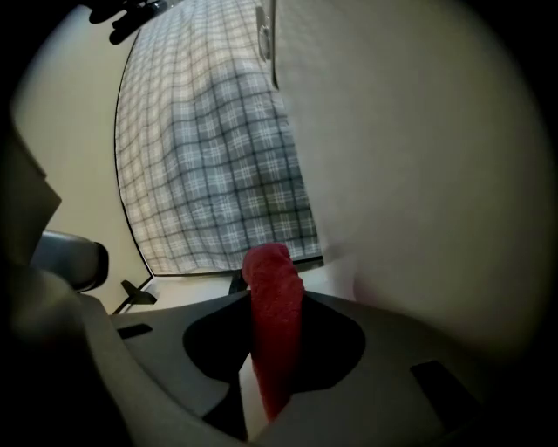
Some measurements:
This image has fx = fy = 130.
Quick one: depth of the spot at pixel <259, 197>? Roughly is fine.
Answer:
0.33 metres
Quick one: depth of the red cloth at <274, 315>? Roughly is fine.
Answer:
0.07 metres
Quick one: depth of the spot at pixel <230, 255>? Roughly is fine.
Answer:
0.34 metres
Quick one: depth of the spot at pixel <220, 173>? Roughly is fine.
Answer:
0.32 metres
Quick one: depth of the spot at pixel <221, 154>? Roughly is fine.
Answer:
0.31 metres
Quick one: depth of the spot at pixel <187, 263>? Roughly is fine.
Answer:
0.38 metres
